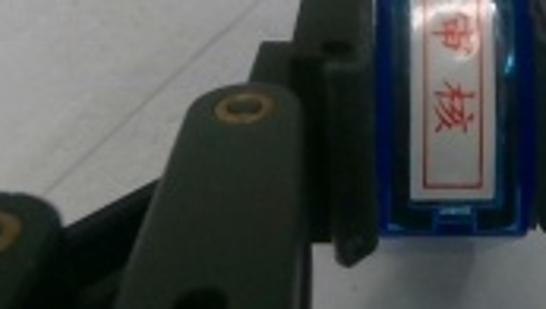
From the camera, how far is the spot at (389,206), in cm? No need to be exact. 10
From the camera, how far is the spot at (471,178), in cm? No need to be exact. 10
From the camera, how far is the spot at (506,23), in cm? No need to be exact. 9
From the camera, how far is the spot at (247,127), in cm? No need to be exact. 8
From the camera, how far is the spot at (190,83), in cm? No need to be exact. 15
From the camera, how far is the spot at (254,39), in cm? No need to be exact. 15
